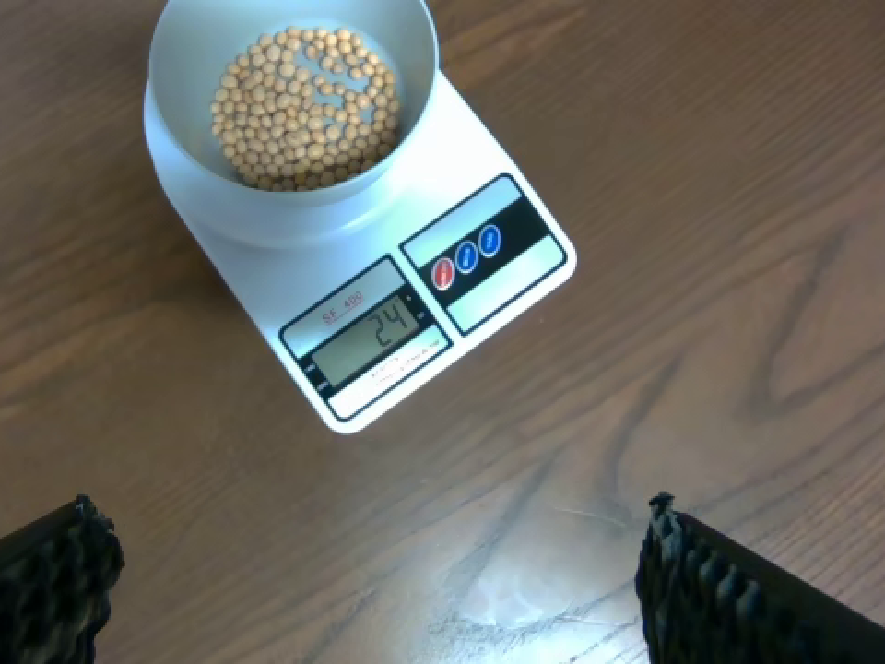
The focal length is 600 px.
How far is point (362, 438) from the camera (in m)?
0.304
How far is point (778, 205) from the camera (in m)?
0.319
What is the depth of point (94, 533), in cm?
9.5
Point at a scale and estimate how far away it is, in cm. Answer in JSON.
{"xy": [380, 268], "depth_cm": 29.6}
